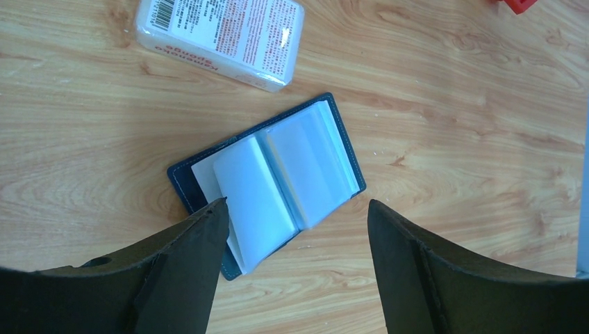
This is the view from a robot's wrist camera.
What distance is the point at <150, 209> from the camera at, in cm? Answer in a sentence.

The distance between the lens and the point at <150, 209> is 21.6 centimeters.

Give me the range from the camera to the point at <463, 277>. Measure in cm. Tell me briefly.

The point at <463, 277> sits 6.3 centimeters from the camera.

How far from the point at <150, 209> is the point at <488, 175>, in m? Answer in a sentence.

A straight line from the point at <488, 175> to the point at <150, 209> would be 0.429 meters long.

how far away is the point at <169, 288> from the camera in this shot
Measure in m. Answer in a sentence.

Seen from the camera, the point at <169, 288> lies at a depth of 0.081 meters.

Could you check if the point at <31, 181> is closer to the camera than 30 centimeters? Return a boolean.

true

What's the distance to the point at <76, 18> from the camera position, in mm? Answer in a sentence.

The camera sees the point at <76, 18> at a depth of 190 millimeters.

